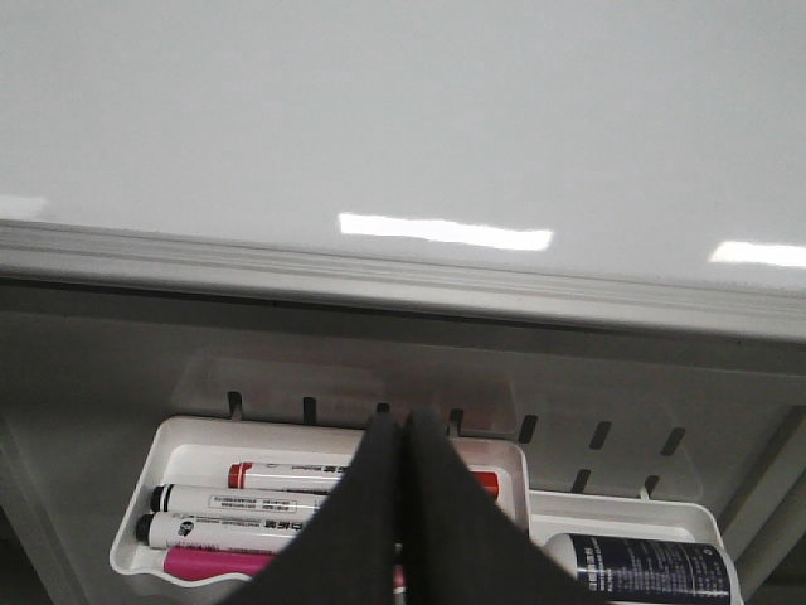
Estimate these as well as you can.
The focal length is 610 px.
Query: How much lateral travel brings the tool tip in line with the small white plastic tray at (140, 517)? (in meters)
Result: Left 0.130 meters
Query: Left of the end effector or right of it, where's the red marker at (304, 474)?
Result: Left
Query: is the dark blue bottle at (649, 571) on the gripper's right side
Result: Yes
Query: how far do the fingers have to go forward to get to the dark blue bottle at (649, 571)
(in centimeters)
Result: 15.2 centimeters
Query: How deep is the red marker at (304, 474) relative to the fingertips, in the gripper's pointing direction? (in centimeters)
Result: 17.8 centimeters
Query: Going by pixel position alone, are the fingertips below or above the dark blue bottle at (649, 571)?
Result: Above
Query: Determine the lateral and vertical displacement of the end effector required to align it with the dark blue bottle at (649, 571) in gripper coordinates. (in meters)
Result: Right 0.128 meters, down 0.181 meters
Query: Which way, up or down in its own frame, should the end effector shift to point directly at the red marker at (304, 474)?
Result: Down
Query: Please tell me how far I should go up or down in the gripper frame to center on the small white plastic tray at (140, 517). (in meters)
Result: Down 0.142 meters
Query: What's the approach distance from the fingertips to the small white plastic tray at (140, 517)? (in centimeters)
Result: 15.1 centimeters
